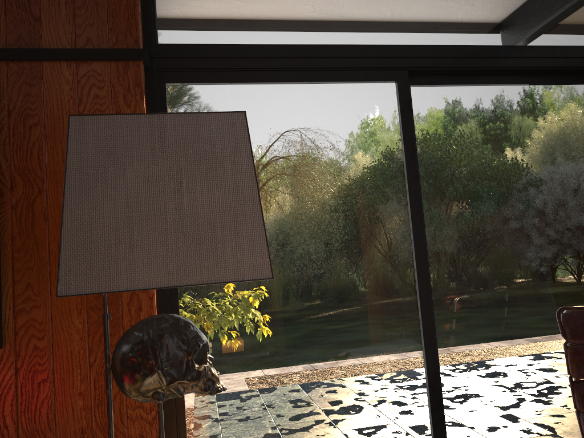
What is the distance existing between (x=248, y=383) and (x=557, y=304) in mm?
1428

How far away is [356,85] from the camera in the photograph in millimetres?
2166

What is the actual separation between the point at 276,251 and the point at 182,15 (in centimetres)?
103

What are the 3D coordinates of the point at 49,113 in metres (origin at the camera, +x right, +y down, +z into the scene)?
(-0.89, -0.38, 1.84)

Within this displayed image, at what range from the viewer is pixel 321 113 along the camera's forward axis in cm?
212

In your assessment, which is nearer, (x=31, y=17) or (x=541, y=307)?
(x=31, y=17)

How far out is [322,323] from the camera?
2031 millimetres

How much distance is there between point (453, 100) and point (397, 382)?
1267mm

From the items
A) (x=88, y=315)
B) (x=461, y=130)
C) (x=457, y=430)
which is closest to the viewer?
(x=88, y=315)

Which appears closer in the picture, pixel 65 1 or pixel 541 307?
pixel 65 1

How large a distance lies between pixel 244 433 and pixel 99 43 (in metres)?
1.58

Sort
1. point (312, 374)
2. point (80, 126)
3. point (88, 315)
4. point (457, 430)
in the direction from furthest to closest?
point (457, 430) > point (312, 374) > point (88, 315) > point (80, 126)

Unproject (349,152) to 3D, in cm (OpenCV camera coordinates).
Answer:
(24, -28, 213)

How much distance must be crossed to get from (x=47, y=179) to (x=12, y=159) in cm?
14

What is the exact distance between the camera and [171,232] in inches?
30.2

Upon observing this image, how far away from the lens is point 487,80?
233 centimetres

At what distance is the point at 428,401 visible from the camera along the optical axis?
2.08 metres

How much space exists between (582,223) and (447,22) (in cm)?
112

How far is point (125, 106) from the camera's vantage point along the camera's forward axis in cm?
190

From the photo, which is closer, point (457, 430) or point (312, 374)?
point (312, 374)

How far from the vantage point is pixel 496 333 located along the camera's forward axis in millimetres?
2214

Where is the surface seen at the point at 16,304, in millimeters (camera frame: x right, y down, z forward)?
(-958, 296, 1757)

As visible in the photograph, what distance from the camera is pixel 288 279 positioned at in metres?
2.02
